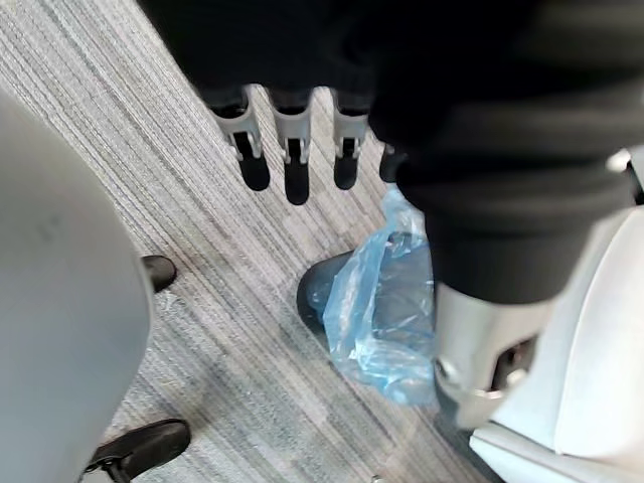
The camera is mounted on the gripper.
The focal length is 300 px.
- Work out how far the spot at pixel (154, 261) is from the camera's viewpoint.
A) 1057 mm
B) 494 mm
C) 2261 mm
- B) 494 mm
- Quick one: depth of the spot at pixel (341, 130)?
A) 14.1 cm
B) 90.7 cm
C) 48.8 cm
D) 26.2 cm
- A) 14.1 cm
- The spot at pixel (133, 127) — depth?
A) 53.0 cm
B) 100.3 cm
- A) 53.0 cm
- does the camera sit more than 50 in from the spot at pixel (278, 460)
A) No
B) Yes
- A) No
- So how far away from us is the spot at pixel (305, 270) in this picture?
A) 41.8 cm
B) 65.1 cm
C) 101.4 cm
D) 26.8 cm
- B) 65.1 cm
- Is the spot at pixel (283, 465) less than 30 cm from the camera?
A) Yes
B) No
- B) No
